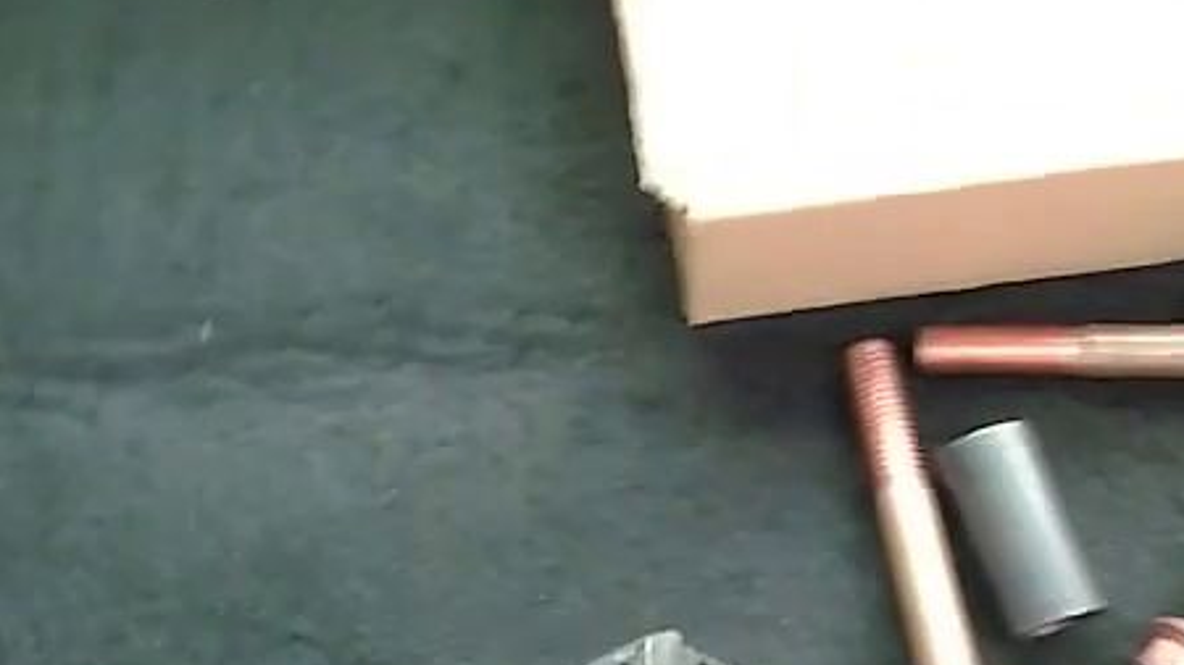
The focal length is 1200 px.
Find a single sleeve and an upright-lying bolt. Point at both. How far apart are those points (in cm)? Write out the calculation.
Single sleeve: pixel (1016, 529), depth ~ 20.2 cm
Upright-lying bolt: pixel (911, 553), depth ~ 20.0 cm
Gap in the image plane ~ 1.8 cm
Depth gap = 20.2 - 20.0 = 0.2 cm
Distance = sqrt(gap in the image plane**2 + depth gap**2) = sqrt(1.8**2 + 0.2**2) = 1.8 cm
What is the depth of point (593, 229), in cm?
22.2
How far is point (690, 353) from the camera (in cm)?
21.6
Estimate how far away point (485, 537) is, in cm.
20.1
